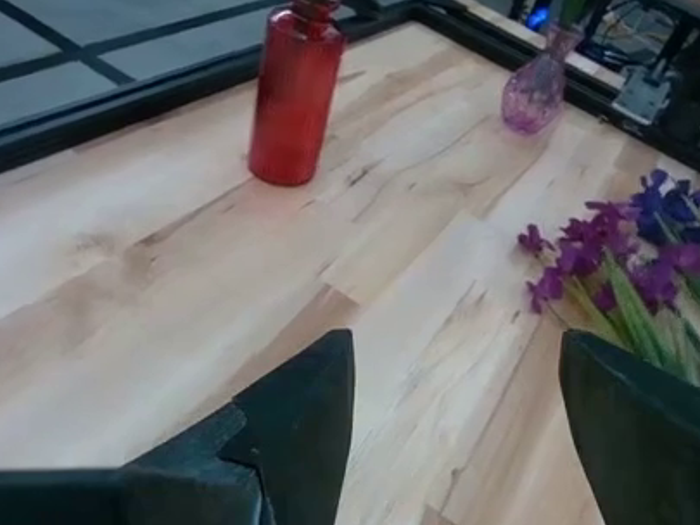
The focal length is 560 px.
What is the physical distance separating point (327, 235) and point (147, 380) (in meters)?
0.155

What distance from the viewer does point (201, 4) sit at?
2.475m

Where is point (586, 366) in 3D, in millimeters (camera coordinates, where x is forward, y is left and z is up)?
(89, -39, -17)

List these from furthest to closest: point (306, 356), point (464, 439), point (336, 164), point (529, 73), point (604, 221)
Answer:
point (529, 73) > point (336, 164) > point (604, 221) > point (464, 439) > point (306, 356)

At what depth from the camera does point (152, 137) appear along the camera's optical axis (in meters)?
0.422

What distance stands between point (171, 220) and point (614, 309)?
30.8 cm

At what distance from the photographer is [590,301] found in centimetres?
39.3

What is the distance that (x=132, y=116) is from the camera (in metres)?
0.421

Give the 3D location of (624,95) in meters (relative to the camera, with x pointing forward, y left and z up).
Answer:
(0.673, -0.348, 0.211)

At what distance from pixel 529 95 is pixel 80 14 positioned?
212.6cm

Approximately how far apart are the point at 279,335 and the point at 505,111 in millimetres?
379

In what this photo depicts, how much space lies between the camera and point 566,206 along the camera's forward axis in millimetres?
496

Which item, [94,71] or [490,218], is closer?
[490,218]

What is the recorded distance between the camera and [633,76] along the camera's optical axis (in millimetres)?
736

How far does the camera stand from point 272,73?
14.45 inches

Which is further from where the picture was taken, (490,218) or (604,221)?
(490,218)

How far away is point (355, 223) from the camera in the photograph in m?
0.408

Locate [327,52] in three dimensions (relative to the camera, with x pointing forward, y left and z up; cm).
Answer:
(35.8, 1.3, 13.4)

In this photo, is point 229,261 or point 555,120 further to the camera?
point 555,120

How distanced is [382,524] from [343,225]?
0.680 feet

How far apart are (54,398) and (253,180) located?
20.0 cm

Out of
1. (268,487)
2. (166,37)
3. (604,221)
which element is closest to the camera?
(268,487)

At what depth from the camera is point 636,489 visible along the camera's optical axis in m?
0.074
